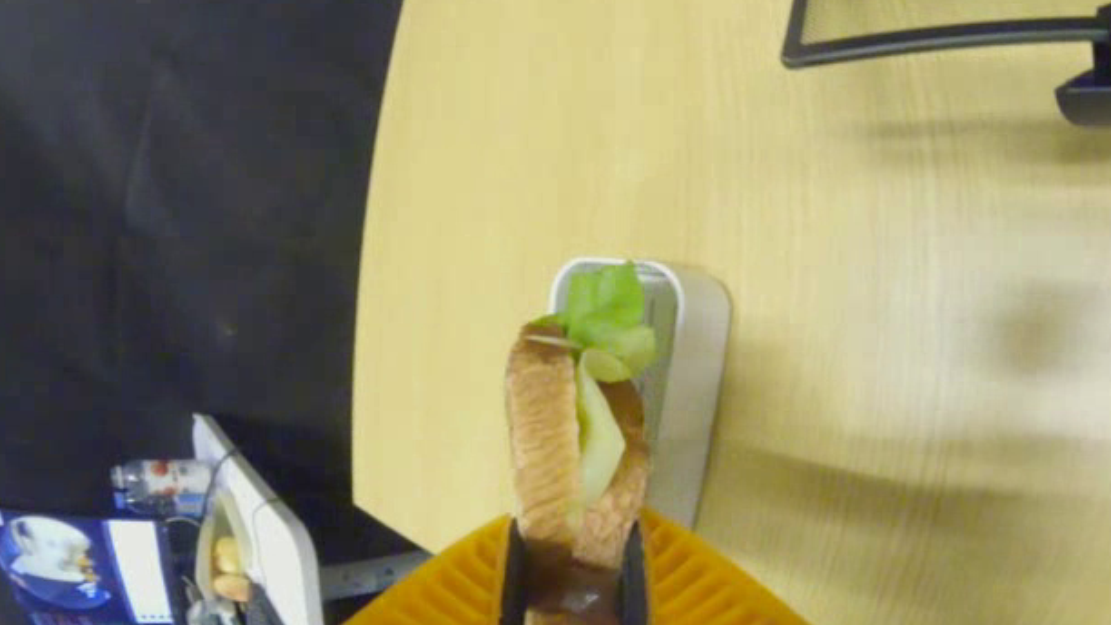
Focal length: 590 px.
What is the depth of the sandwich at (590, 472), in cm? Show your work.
True size ≈ 3.2 cm
Endpoints: (512, 468), (646, 476)
Size in pixels = √((646 - 512)² + (476 - 468)²) = 134 px
Distance from the camera = focal length · true size / size in pixels = 590 · 3.2 / 134 = 14.1 cm
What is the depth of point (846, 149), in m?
0.239
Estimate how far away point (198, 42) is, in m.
0.654
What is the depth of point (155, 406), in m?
0.788
